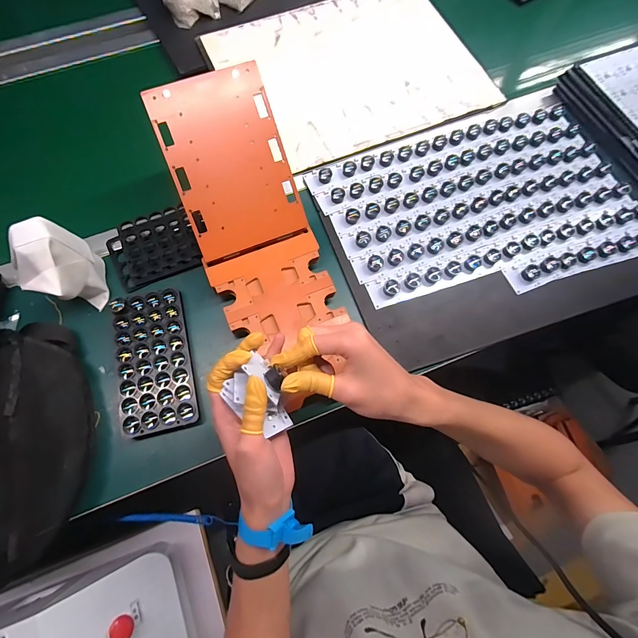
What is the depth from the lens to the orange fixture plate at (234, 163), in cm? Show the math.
Edge pixels: (194, 76), (255, 250)
Real size across the line of sight ≈ 25.6 cm
Apparent size = √((255 − 194)² + (250 − 76)²) = 184 px
Focal length ≈ 340 px
Distance from the camera = focal length × real size ÷ apparent size = 340 × 25.6 ÷ 184 = 47.3 cm
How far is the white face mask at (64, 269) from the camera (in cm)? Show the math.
Edge pixels: (9, 247), (105, 274)
Real size across the line of sight ≈ 13.7 cm
Apparent size = √((105 − 9)² + (274 − 247)²) = 100 px
Distance from the camera = focal length × real size ÷ apparent size = 340 × 13.7 ÷ 100 = 46.6 cm
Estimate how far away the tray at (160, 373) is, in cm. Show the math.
Edge pixels: (137, 294), (158, 434)
Real size across the line of sight ≈ 19.7 cm
Apparent size = √((158 − 137)² + (434 − 294)²) = 142 px
Distance from the camera = focal length × real size ÷ apparent size = 340 × 19.7 ÷ 142 = 47.2 cm
